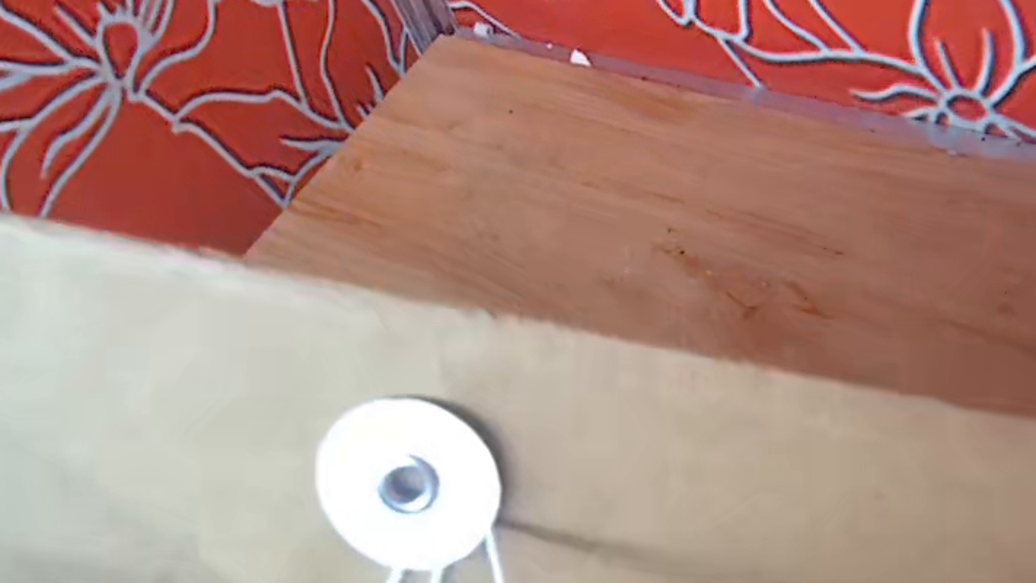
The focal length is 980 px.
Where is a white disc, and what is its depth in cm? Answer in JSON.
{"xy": [410, 480], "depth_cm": 12.8}
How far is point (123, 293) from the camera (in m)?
0.121
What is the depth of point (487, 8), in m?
0.866
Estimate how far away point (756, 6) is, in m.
0.676
